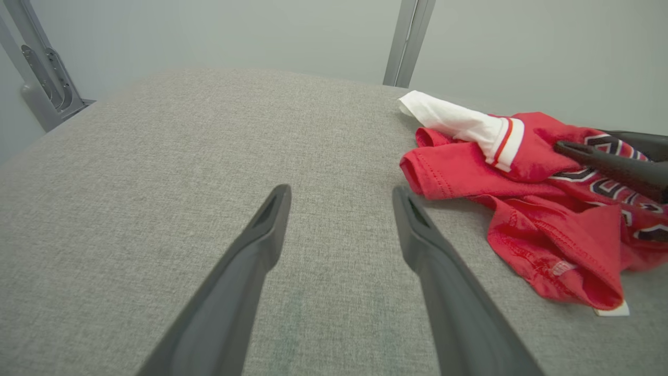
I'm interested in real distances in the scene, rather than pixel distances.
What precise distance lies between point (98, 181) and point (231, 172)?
10.2 cm

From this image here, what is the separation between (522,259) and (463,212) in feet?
0.164

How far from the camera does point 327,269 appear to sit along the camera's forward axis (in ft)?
0.521

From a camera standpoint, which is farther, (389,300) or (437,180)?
(437,180)

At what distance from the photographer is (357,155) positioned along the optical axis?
0.238 metres

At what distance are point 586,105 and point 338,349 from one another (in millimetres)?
940

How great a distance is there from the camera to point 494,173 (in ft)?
0.659

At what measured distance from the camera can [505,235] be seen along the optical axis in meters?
0.180

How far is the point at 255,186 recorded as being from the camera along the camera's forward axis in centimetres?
19.9

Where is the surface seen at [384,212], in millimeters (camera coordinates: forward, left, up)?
(193, -39, -25)

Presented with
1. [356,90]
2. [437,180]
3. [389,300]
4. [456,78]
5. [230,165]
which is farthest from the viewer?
[456,78]

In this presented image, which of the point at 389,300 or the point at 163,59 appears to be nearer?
the point at 389,300

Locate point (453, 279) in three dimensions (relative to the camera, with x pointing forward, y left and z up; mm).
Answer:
(64, -31, -26)

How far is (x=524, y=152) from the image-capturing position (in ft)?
0.629

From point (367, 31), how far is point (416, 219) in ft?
2.143

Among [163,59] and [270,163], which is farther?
[163,59]

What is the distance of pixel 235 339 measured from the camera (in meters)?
0.062

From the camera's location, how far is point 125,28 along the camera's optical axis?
2.147 feet

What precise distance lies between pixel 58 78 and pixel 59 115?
28.7 cm

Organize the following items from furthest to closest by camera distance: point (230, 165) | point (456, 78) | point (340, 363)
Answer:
1. point (456, 78)
2. point (230, 165)
3. point (340, 363)

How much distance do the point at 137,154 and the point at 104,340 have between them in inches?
5.90

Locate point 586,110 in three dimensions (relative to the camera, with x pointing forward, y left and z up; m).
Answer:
(0.688, -0.717, 0.195)

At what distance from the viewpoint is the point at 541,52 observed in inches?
23.64
